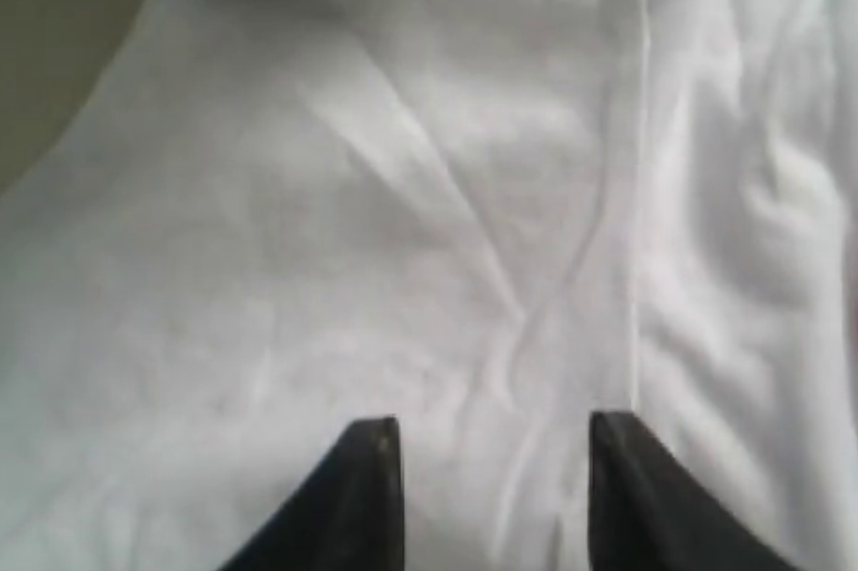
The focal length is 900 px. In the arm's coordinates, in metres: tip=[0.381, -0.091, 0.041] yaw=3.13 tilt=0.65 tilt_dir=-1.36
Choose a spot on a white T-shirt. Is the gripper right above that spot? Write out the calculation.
White T-shirt: at (487, 198)
Going straight down, the gripper lands at: (536, 484)
Error right in the image: about -0.011 m
Error up in the image: about 0.060 m
Image right, in the arm's axes = (cos(yaw), sin(yaw)) = (cos(3.13), sin(3.13)) = (-1.000, 0.012)
Image up, in the arm's axes = (-sin(yaw), cos(yaw)) = (-0.012, -1.000)
Move = error right * image right + error up * image up = -0.011 * (-1.000, 0.012) + 0.060 * (-0.012, -1.000) = (0.010, -0.060) m
New position = tip + move = (0.381, -0.091) + (0.010, -0.060) = (0.391, -0.151) m
Distance to move = sqrt(0.010^2 + (-0.060)^2) = 0.061 m
Lined up (within 0.02 m)? 0.061 >= 0.02, so no
